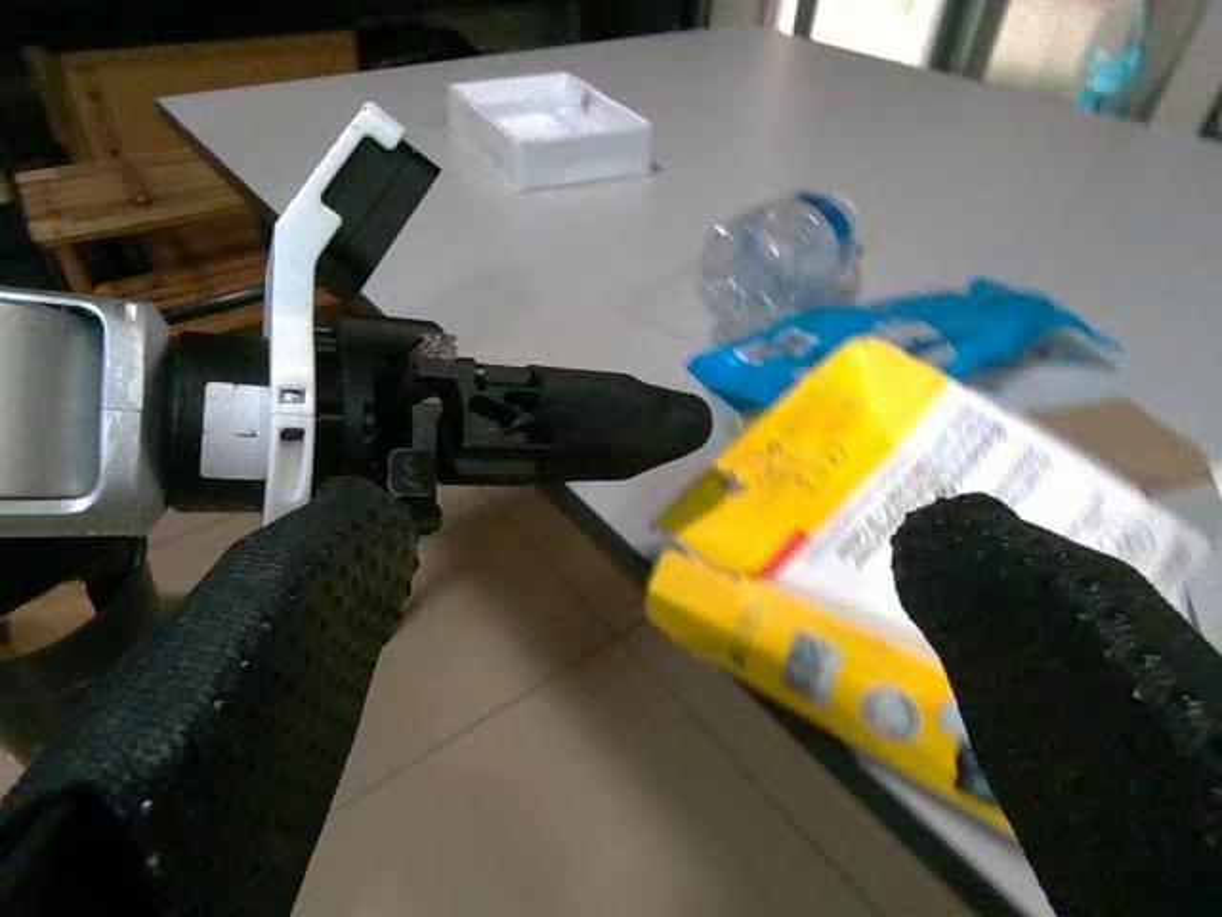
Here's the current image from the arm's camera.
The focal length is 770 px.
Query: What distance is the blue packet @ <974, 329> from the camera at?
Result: about 0.323m
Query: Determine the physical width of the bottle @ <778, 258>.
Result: about 0.051m
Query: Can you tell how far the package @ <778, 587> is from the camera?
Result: about 0.210m
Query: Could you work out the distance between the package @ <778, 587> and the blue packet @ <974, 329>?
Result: about 0.181m
